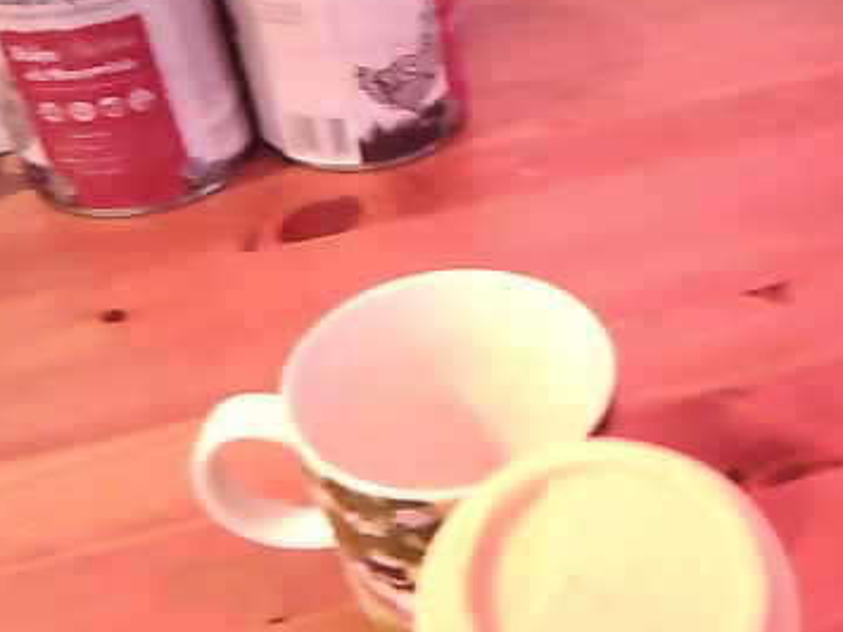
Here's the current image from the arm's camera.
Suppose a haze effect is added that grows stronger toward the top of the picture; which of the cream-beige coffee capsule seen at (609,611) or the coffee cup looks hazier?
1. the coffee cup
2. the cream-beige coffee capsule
1.
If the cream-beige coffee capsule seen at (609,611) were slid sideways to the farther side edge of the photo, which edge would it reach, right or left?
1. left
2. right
1.
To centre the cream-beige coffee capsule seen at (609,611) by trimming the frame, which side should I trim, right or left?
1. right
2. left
2.
